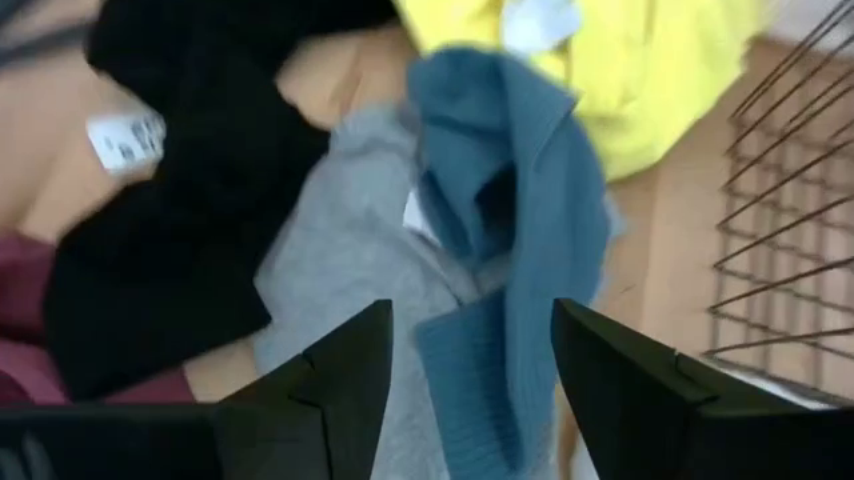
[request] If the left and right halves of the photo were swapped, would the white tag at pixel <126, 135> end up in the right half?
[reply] yes
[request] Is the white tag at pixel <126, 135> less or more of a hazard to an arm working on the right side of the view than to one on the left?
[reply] less
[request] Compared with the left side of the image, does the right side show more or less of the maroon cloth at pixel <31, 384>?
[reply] less
